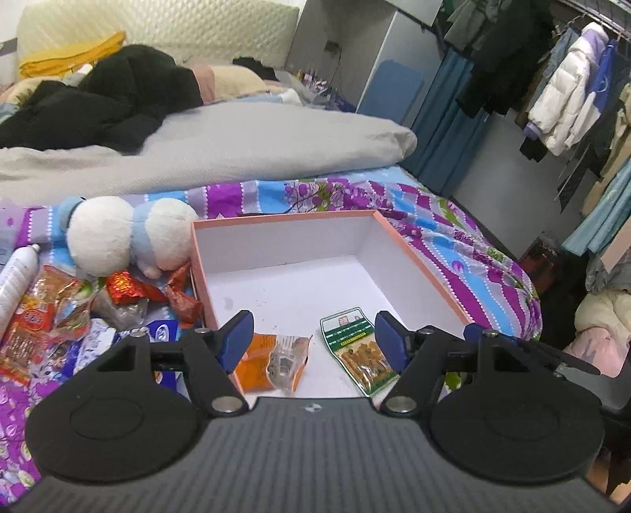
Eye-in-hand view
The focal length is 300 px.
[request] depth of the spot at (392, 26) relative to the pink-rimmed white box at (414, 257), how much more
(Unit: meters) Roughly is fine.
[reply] 1.01 m.
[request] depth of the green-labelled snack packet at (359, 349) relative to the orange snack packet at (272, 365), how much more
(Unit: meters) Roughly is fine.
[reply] 0.09 m.
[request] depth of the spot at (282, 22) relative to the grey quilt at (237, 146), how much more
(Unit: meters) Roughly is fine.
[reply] 0.84 m.
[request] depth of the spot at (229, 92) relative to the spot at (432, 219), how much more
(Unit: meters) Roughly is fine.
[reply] 0.18 m.
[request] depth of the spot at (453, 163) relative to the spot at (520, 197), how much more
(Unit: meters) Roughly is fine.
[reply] 0.35 m.
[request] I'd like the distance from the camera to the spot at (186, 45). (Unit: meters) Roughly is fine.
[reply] 1.31 m.
